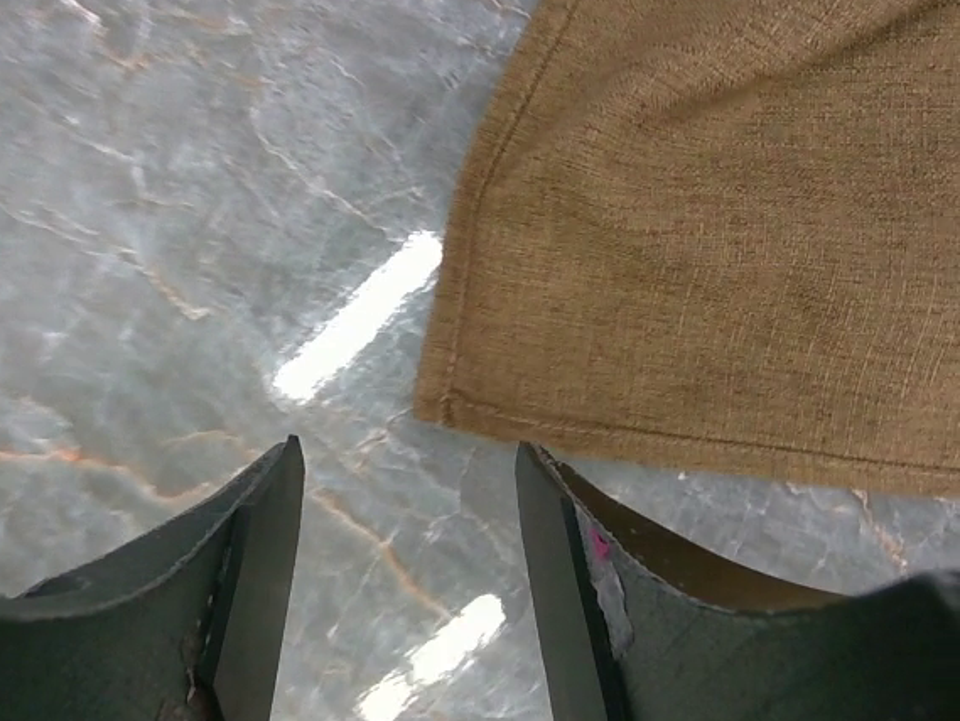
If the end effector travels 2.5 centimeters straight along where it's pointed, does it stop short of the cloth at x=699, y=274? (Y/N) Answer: Y
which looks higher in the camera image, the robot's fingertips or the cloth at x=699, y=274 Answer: the cloth at x=699, y=274
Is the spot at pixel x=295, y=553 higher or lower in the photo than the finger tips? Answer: lower
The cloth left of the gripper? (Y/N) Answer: N
